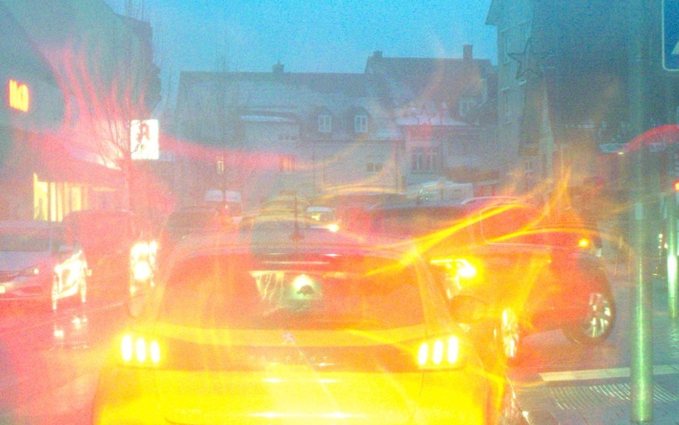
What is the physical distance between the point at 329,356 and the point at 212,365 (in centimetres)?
47

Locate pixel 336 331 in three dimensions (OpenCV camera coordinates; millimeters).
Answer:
(-15, 476, 7703)

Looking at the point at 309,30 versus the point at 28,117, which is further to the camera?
the point at 28,117

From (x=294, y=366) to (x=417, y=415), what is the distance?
1.75 ft

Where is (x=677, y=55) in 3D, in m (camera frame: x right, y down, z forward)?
(2.33, -1.08, 13.31)

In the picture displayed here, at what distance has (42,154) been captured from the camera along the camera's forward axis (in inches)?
1889

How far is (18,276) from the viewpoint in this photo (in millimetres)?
30327

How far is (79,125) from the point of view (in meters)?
52.5

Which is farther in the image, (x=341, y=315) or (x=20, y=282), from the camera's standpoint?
(x=20, y=282)

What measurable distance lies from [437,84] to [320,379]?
234 inches

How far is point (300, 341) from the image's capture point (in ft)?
25.2

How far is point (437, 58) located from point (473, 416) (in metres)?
5.95

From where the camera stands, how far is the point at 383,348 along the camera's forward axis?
7719 millimetres

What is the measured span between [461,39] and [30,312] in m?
18.1

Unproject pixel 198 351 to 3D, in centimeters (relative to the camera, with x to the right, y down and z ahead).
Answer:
(-57, 56, 775)

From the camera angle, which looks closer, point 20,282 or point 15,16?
point 20,282

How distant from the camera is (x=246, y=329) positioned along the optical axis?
25.3 feet

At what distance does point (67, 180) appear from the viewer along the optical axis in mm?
49013

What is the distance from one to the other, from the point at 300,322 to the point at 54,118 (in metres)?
41.3

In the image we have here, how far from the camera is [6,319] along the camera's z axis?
30215mm

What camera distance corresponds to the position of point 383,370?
7664 mm

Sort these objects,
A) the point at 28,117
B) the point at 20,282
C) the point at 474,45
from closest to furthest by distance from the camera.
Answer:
the point at 474,45
the point at 20,282
the point at 28,117

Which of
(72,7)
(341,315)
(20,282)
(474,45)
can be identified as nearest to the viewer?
(341,315)
